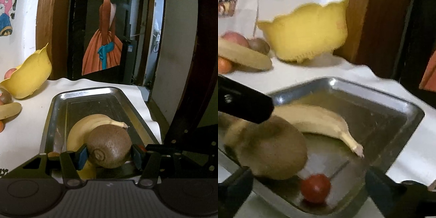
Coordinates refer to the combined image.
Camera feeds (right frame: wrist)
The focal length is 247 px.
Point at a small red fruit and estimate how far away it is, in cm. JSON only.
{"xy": [315, 188], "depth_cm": 19.4}
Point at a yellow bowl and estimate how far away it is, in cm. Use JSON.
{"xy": [309, 36], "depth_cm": 46.2}
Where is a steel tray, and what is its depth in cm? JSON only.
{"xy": [391, 115], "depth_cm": 37.3}
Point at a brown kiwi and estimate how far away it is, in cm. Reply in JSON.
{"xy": [273, 149], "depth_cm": 19.8}
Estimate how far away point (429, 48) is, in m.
0.768
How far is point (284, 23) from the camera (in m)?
0.450
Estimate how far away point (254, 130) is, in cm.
20.4
